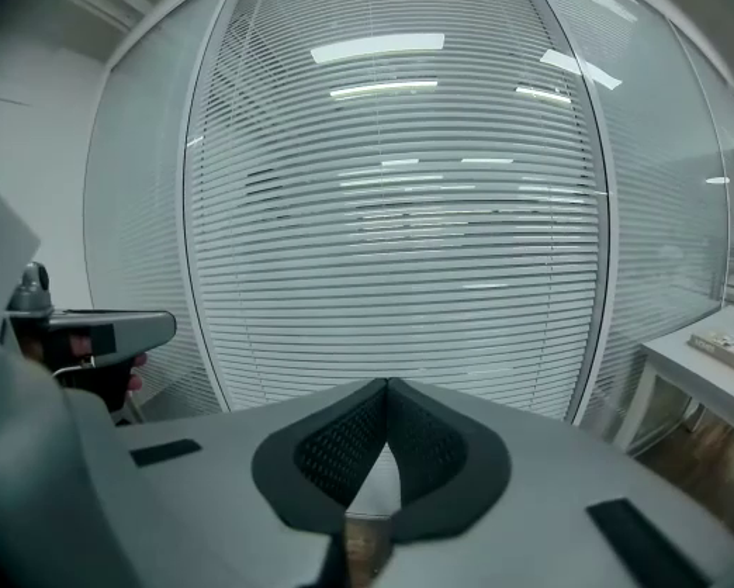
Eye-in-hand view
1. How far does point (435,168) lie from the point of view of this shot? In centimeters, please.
The camera is 32.1 cm from point (435,168).
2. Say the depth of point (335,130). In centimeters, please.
Roughly 33.6 cm from the viewpoint.
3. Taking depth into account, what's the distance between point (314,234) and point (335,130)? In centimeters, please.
I'd say 20.3 cm.
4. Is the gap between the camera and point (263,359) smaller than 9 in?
nope
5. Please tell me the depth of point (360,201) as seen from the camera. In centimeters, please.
Close to 35.7 cm.
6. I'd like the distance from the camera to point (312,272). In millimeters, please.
That's 401 mm.
